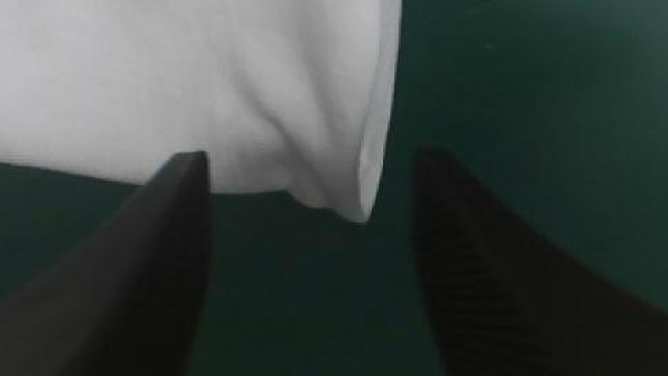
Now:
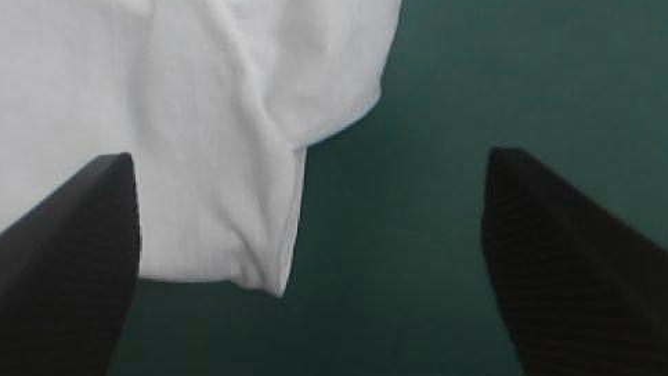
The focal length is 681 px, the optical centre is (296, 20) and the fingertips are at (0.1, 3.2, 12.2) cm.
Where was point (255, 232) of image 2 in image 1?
[307, 129]
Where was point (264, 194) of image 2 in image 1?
[320, 61]
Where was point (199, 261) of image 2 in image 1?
[219, 167]
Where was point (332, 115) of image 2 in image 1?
out of view
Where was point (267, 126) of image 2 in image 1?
out of view
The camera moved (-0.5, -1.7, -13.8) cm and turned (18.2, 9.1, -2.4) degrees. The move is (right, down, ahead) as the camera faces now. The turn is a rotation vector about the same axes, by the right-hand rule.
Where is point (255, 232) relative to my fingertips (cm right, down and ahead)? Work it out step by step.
Match in image 1: (307, 129)
Lens distortion: small
Without the rotation = (307, 129) rotated by (-18.2, -9.1, 2.4) degrees = (182, 373)
Parallax in y = 373 - 232 = 141 px
Pixels from centre = 373 - 20 = 353 px
Depth = (focal length × move down - pixels from centre × move ahead) / parallax = (681 × (-1.7) - 353 × (-13.8)) / 141 = (-1157.7 - (-4871.4)) / 141 = 3713.7 / 141 = 26.3 cm
Right of the camera = (x - centre x) × depth / focal length = (255 - 296) × 26.3 / 681 = -1.6 cm
Down from the camera = (y - centre y) × depth / focal length = (232 - 20) × 26.3 / 681 = 8.2 cm
Offset = (right, down, depth) - fingertips = (-1.6, 8.2, 26.3) - (0.1, 3.2, 12.2) = (-1.7, 5.0, 14.1) cm
Between the fingers? no
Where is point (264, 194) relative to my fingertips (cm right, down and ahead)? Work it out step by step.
Match in image 1: (320, 61)
Lens distortion: small
Without the rotation = (320, 61) rotated by (-18.2, -9.1, 2.4) degrees = (201, 291)
Parallax in y = 291 - 194 = 97 px
Pixels from centre = 291 - 20 = 271 px
Depth = (focal length × move down - pixels from centre × move ahead) / parallax = (681 × (-1.7) - 271 × (-13.8)) / 97 = (-1157.7 - (-3739.8)) / 97 = 2582.1 / 97 = 26.6 cm
Right of the camera = (x - centre x) × depth / focal length = (264 - 296) × 26.6 / 681 = -1.2 cm
Down from the camera = (y - centre y) × depth / focal length = (194 - 20) × 26.6 / 681 = 6.8 cm
Offset = (right, down, depth) - fingertips = (-1.2, 6.8, 26.6) - (0.1, 3.2, 12.2) = (-1.3, 3.6, 14.4) cm
Between the fingers? no
